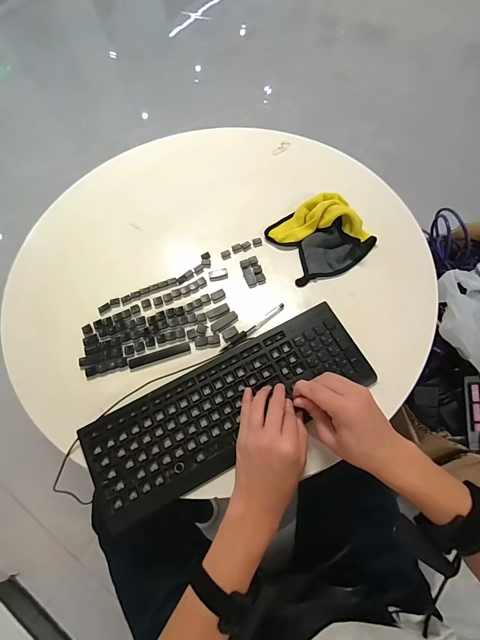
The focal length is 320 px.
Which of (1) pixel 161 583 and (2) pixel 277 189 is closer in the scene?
(1) pixel 161 583

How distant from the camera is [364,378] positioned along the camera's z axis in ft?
1.557

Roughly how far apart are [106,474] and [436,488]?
41.1 centimetres

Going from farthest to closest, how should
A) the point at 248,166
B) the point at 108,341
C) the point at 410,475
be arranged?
the point at 248,166 → the point at 108,341 → the point at 410,475

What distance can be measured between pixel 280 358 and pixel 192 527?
14.02 inches

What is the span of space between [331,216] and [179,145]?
16.23 inches

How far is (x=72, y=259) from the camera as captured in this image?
609 millimetres

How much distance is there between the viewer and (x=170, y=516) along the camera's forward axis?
0.577m

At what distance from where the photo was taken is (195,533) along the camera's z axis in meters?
0.567

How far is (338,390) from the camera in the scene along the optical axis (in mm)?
391

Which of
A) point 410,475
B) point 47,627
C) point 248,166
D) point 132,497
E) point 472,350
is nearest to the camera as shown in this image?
point 410,475

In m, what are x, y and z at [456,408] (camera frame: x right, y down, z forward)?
(0.460, 0.188, 0.678)

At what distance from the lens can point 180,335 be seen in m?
0.528

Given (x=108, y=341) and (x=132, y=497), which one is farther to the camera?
(x=108, y=341)

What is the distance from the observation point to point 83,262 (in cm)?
61.2

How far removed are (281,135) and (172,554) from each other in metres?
0.889

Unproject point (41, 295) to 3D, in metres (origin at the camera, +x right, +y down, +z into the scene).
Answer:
(-0.357, -0.044, 0.573)

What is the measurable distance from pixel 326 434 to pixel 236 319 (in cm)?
22.9

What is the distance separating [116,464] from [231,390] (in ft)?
0.612

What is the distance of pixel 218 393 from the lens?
1.544 feet

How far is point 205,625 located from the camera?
0.324 metres

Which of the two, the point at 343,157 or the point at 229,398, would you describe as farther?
the point at 343,157

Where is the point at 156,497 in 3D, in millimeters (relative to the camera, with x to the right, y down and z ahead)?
(-112, 237, 426)
